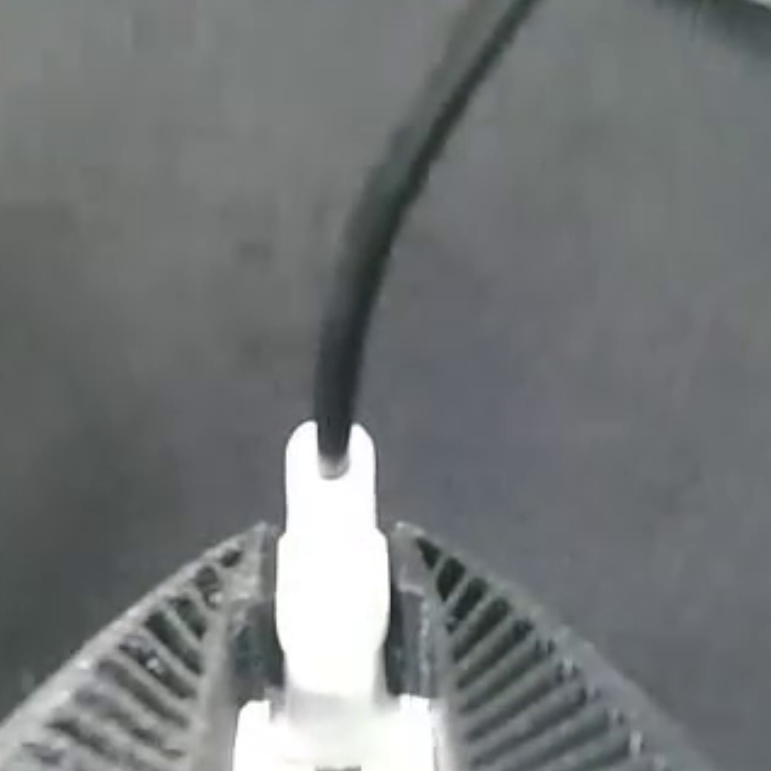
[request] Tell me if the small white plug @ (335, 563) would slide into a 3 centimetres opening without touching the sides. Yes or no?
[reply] yes
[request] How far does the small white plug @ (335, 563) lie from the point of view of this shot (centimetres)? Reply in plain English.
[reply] 12 centimetres.
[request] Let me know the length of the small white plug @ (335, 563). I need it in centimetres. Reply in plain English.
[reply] Looks like 3 centimetres.
